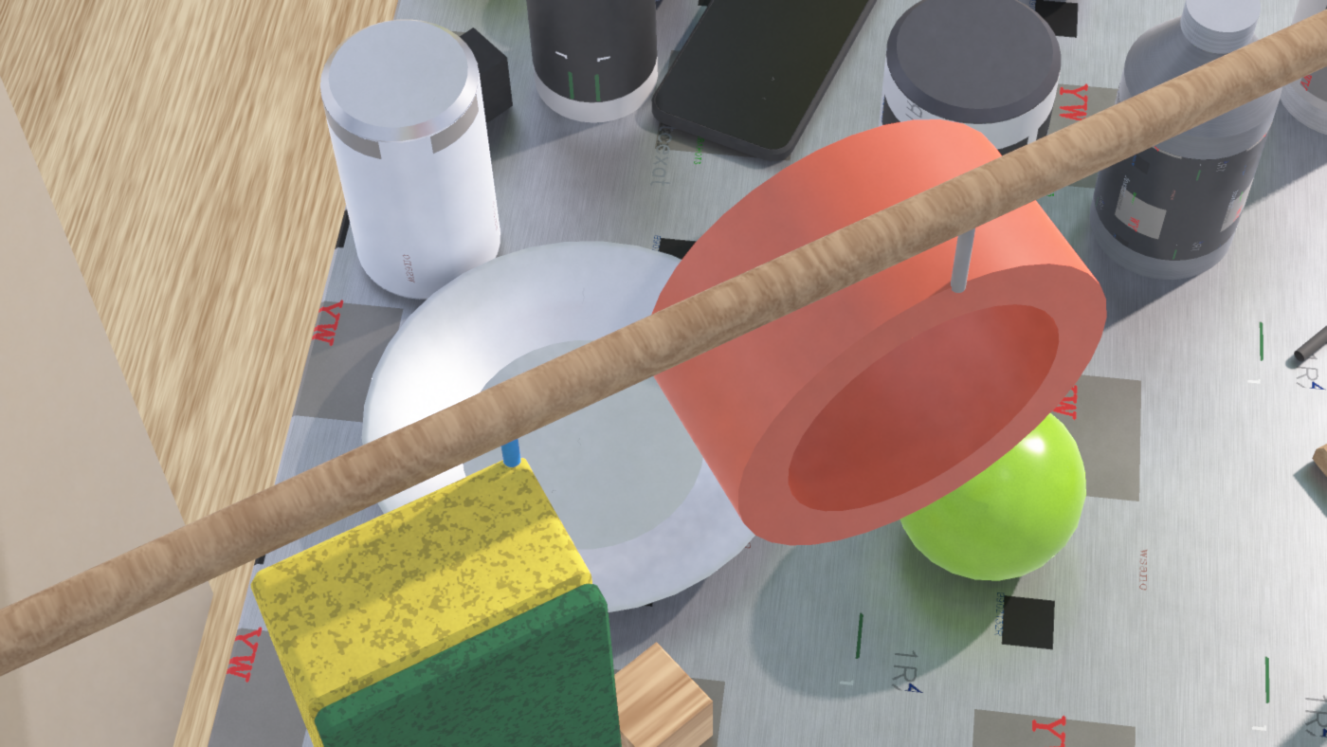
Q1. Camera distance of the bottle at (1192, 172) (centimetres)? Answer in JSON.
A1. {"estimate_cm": 94.7}

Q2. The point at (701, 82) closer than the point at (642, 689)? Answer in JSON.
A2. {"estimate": false}

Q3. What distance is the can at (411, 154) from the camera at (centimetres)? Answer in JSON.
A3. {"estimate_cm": 92.2}

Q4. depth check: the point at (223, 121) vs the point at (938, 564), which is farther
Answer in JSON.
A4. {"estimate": "point at (223, 121)"}

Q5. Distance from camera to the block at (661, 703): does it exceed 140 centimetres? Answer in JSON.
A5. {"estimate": false}

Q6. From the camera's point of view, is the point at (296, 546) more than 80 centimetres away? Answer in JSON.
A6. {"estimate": true}

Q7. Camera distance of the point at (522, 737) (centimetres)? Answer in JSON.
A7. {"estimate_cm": 47.6}

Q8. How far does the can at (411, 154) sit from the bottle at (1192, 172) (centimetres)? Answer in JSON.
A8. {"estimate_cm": 32.9}

